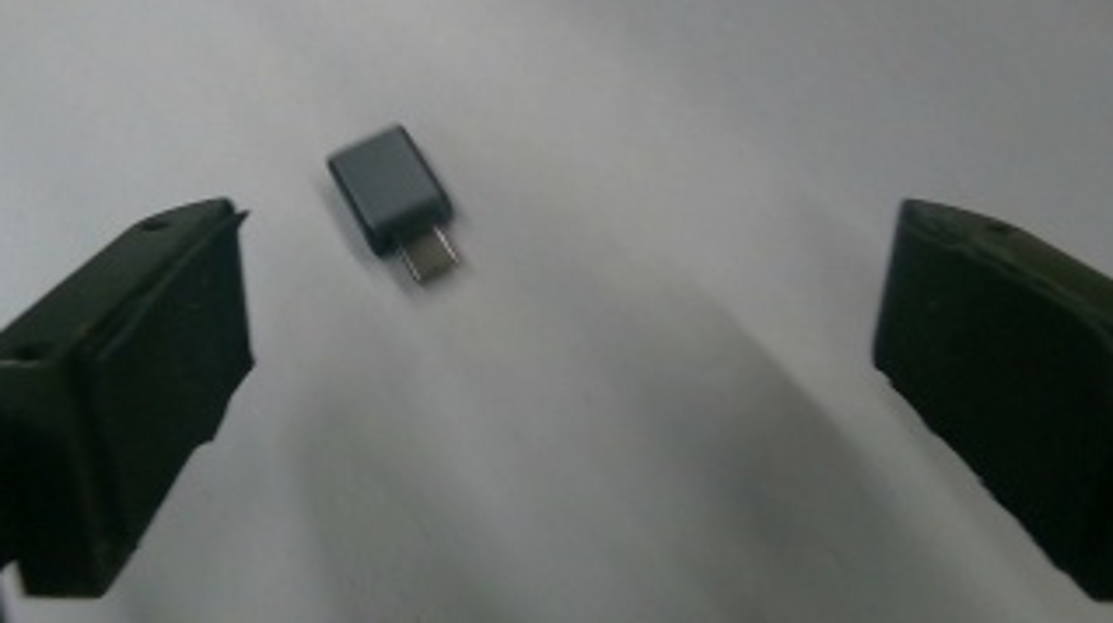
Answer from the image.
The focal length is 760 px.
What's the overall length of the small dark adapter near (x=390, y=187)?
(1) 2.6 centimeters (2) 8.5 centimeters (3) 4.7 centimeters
1
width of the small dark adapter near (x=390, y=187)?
1.4 centimeters
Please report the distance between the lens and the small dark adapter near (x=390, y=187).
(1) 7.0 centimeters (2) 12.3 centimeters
2
